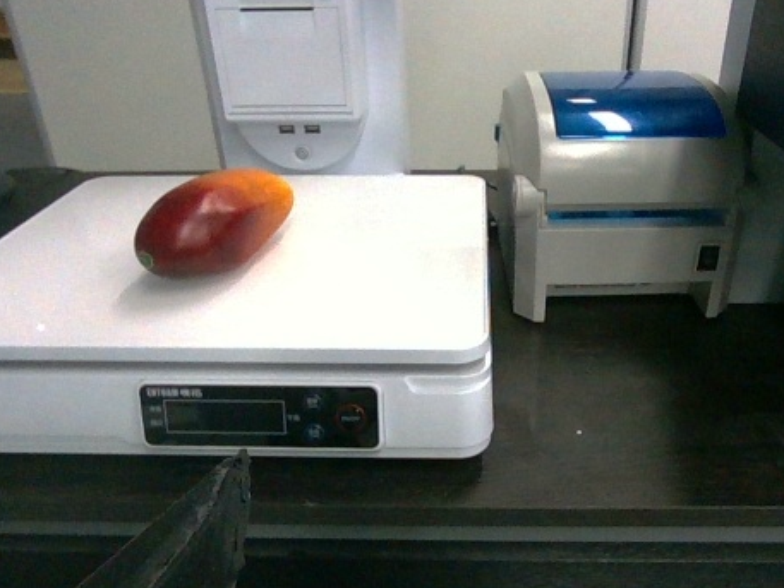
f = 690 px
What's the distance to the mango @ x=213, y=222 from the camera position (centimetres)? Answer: 41.5 centimetres
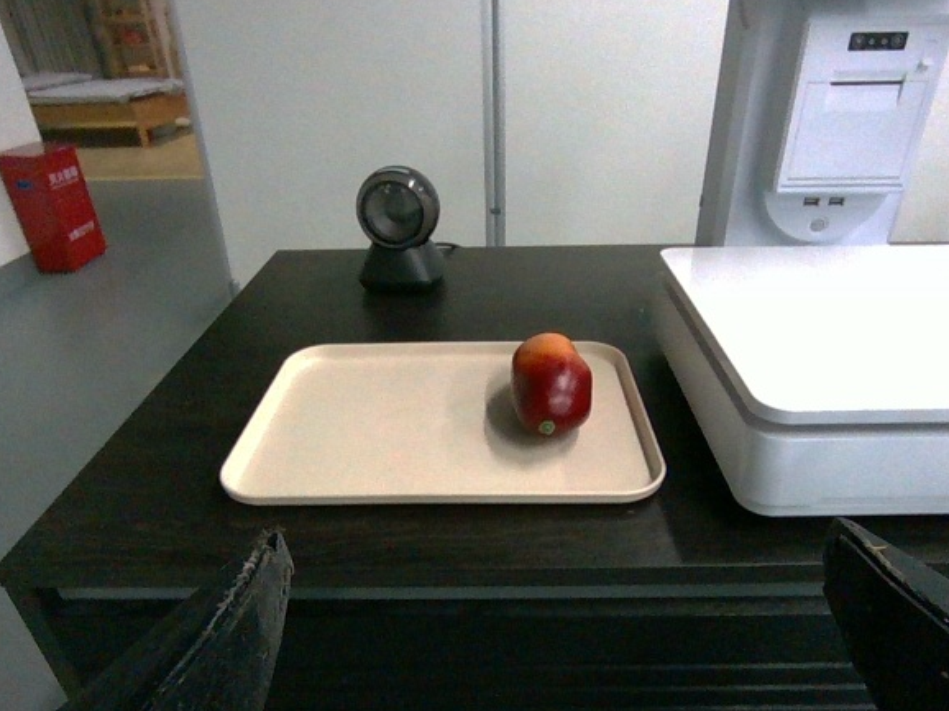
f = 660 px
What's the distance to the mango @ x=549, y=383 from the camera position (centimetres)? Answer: 46.6 centimetres
